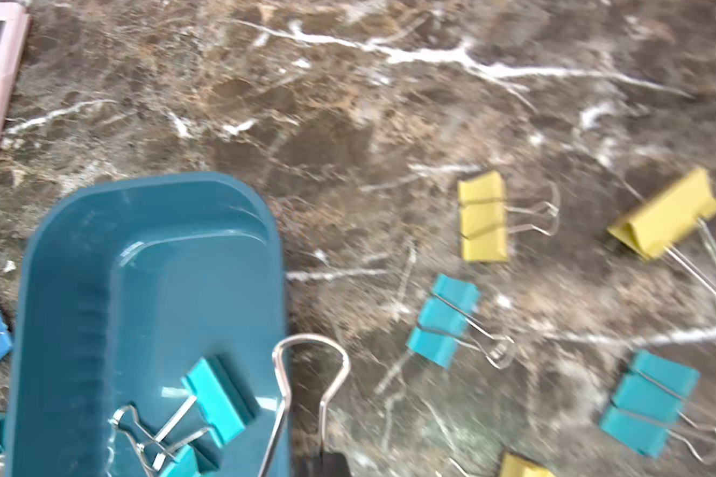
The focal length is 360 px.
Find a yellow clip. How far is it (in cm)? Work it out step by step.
Position in the image: (658, 223)
Edges: (654, 196), (682, 238)
Span in pixels = √((682 - 654)² + (238 - 196)²) = 50 px
Actual span ≈ 3.0 cm
Distance = focal length · actual span / span in pixels = 360 · 3.0 / 50 = 21.6 cm
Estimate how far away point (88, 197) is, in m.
0.22
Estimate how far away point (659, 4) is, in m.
0.25
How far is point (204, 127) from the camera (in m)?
0.29
